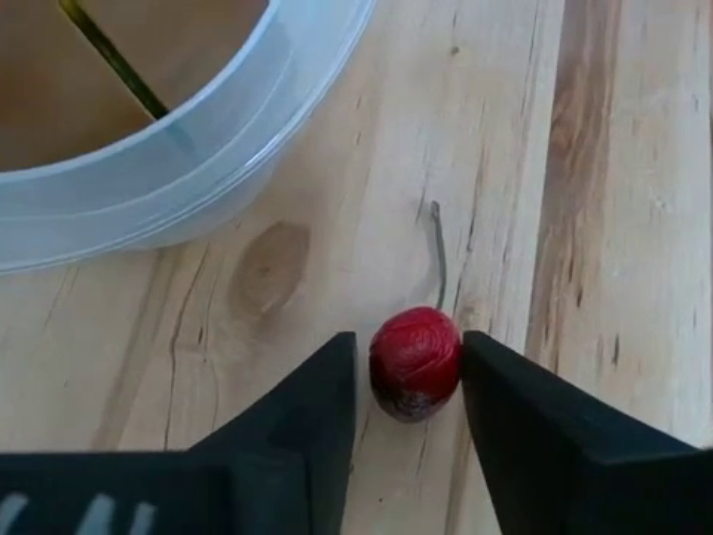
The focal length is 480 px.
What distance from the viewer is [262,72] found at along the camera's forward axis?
0.082 m

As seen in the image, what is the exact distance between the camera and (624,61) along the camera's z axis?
14.1 cm

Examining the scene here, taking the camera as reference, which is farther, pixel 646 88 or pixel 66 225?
pixel 646 88

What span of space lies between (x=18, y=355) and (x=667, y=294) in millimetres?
160

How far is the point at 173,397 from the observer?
11.3cm

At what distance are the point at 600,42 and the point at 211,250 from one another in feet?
0.425

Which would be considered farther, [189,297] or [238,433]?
[189,297]

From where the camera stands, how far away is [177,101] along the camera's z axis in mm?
80

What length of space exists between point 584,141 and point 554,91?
0.018 m

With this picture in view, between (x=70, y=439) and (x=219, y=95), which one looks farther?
(x=70, y=439)

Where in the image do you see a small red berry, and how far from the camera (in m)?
(415,361), 0.096 m

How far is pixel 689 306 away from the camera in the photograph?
11.7 centimetres

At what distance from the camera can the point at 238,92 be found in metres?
0.079

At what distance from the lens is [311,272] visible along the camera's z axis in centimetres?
12.2

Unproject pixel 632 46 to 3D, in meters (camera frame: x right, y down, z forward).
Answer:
(0.083, -0.067, 0.143)

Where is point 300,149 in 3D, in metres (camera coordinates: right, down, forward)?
(-0.015, -0.032, 0.134)

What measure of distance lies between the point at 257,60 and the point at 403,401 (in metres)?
0.070

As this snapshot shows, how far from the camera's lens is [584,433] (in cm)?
6.1
